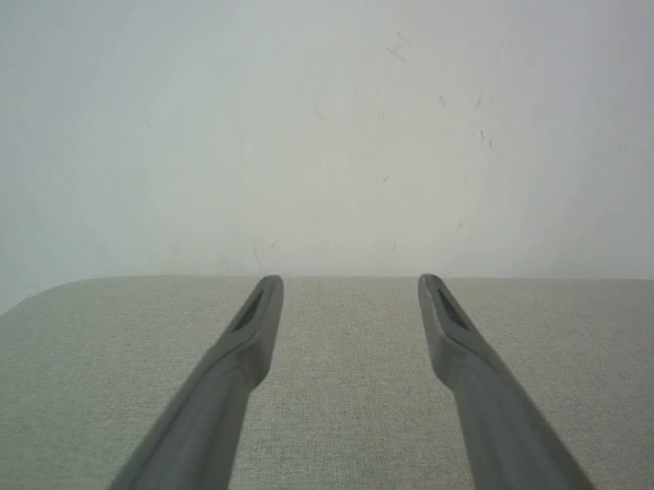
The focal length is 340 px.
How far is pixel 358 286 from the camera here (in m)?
0.464

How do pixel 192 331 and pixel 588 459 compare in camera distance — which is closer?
pixel 588 459

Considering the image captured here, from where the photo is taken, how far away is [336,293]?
0.443m

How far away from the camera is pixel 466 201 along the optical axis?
599mm

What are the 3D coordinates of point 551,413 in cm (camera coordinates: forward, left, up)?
(25.3, -17.9, -13.6)

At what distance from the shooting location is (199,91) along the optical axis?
20.49 inches

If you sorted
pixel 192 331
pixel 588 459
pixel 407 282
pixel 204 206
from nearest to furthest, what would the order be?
pixel 588 459, pixel 192 331, pixel 407 282, pixel 204 206

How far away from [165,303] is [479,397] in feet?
1.443

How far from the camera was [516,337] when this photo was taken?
34.2 centimetres

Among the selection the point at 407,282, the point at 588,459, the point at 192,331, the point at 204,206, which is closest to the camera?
the point at 588,459

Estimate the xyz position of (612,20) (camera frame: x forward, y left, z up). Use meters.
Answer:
(0.468, -0.455, 0.362)

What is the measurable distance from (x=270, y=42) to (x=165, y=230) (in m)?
0.361

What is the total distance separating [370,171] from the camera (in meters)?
0.575

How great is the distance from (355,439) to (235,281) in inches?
12.03

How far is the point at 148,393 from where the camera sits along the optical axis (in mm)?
295

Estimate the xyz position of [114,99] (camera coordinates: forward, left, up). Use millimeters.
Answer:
(525, 318, 220)

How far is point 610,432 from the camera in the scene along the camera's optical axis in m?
0.235

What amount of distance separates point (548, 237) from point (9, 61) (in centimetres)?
94.6

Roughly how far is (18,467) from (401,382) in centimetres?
28.1

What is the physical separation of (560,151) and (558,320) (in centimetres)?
35.6

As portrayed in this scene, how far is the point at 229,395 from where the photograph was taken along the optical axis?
69 mm

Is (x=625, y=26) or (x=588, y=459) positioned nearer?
(x=588, y=459)
